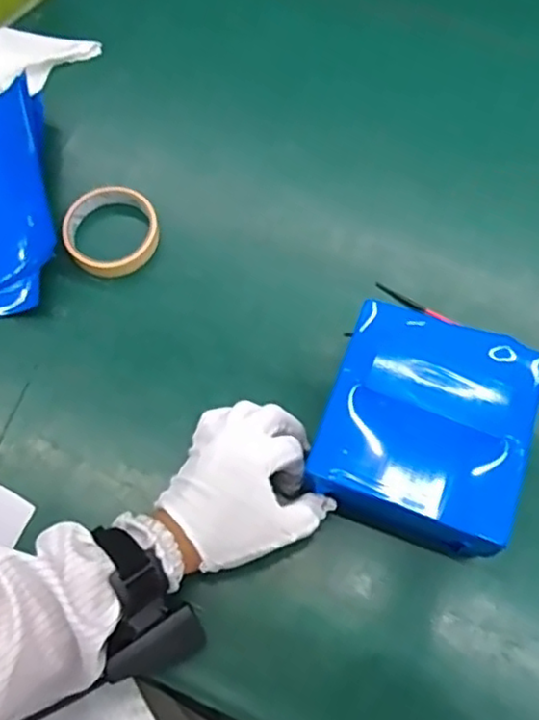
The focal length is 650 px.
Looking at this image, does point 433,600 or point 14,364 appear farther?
point 14,364

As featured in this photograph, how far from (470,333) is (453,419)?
7.1 cm

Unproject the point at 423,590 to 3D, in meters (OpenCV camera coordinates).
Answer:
(0.113, 0.169, 0.490)

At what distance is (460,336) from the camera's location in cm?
48.0

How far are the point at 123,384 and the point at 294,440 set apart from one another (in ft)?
0.511

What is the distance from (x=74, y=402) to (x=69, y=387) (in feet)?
0.048

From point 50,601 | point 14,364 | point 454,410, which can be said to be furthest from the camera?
point 14,364

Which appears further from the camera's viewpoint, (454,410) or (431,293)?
(431,293)

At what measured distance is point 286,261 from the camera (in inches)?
23.36

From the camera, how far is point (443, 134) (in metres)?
0.717

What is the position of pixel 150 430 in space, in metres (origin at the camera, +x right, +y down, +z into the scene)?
(-0.097, 0.057, 0.526)

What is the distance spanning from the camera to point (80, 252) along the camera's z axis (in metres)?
0.591

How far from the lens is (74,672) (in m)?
0.407

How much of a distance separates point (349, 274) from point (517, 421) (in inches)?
8.00

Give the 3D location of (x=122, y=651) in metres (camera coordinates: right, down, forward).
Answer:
(-0.097, 0.191, 0.430)

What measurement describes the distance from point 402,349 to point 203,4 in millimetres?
476

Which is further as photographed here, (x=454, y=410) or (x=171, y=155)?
(x=171, y=155)

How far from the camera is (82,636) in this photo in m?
0.383

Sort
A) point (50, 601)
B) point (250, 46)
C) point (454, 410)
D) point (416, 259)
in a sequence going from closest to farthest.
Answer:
point (50, 601), point (454, 410), point (416, 259), point (250, 46)

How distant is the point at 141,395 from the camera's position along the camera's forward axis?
53.3cm

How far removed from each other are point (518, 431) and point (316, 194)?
0.996 ft

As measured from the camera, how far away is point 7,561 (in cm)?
38.3

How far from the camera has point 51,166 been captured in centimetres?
60.2
